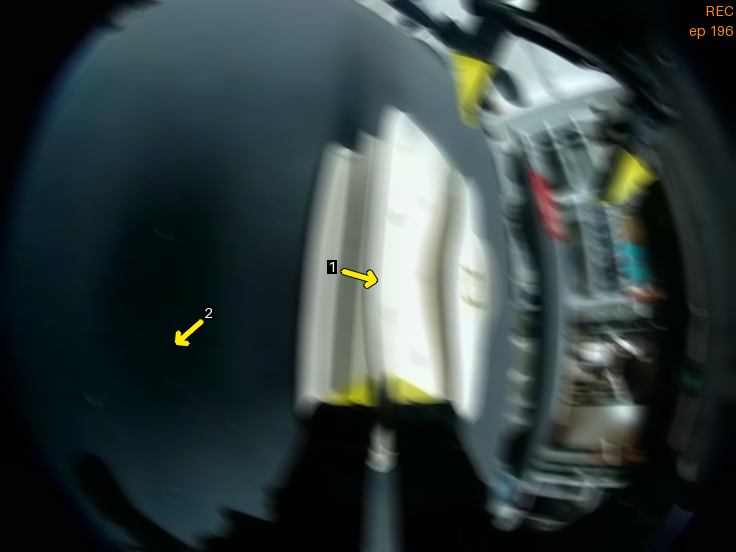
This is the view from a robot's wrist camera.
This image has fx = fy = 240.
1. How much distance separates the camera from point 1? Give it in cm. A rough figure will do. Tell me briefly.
The depth is 11 cm.
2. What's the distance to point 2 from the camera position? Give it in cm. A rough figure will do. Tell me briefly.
I'd say 9 cm.
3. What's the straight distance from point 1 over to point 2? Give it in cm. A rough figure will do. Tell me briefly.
My estimate is 10 cm.
